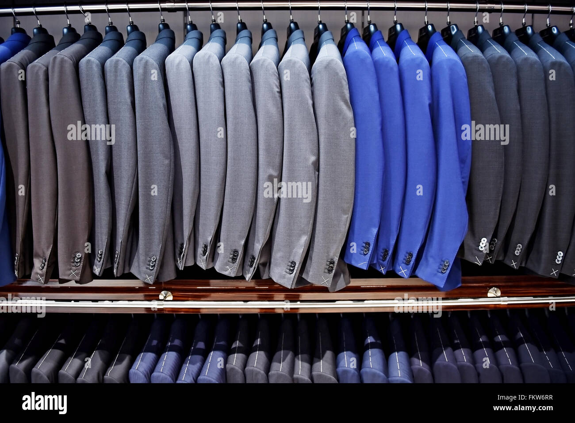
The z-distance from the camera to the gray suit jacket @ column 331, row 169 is 113.8 cm.
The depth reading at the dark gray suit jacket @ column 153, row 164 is 114.7 cm.
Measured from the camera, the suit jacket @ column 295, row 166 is 113.7 cm away.
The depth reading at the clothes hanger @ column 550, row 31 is 135.2 cm.
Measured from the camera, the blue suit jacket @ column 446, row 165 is 113.7 cm away.
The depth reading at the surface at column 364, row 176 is 116.5 cm.
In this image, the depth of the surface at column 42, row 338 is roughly 139.6 cm.
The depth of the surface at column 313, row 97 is 116.2 cm.
